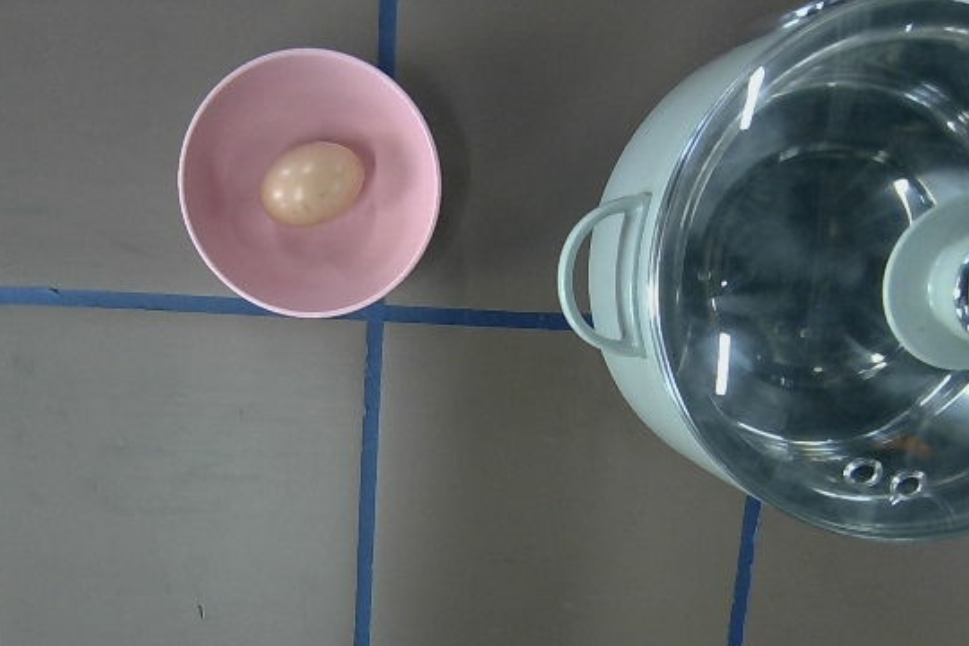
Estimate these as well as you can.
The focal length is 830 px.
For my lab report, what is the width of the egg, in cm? roughly 5.4 centimetres
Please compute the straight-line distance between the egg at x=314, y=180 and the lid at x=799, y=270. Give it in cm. roughly 25.9 centimetres
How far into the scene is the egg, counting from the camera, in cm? roughly 44.3 centimetres
